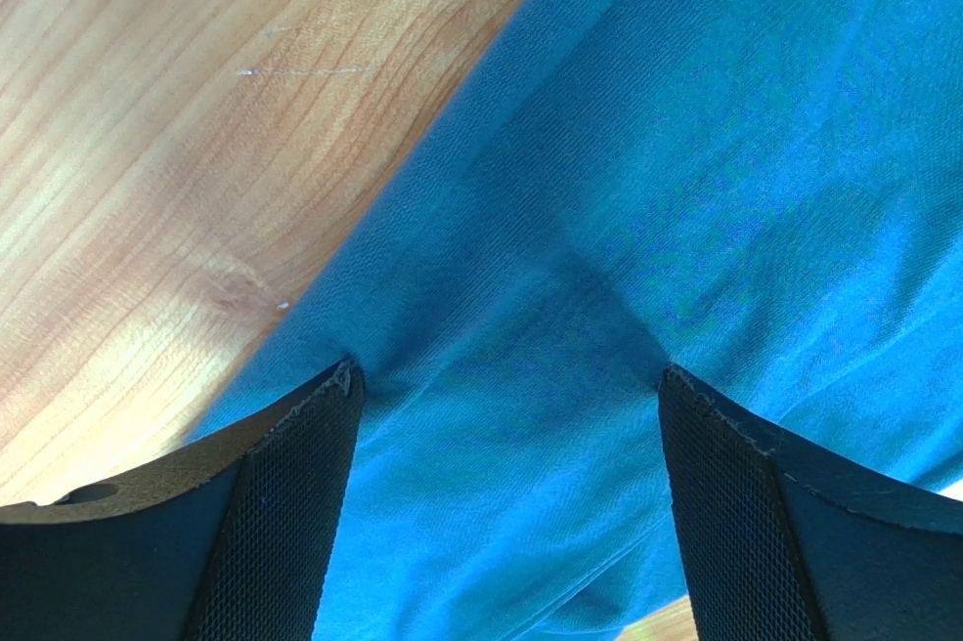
Is the gripper's aim off the blue t-shirt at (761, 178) by no more than 2 inches?

no

Would moving the gripper 2 inches in its pointing direction leave it still before the blue t-shirt?

no

